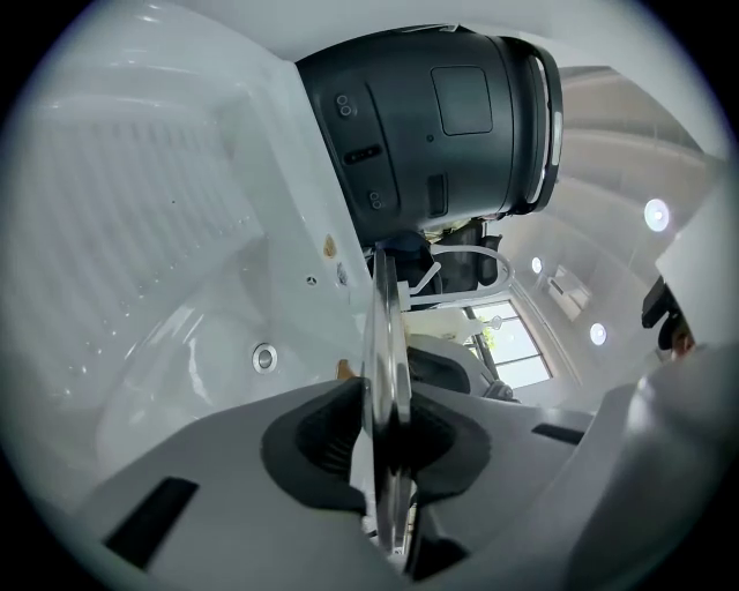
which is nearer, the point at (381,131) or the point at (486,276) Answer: the point at (381,131)
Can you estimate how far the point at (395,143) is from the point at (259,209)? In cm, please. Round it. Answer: 32 cm
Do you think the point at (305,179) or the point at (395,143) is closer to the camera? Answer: the point at (305,179)
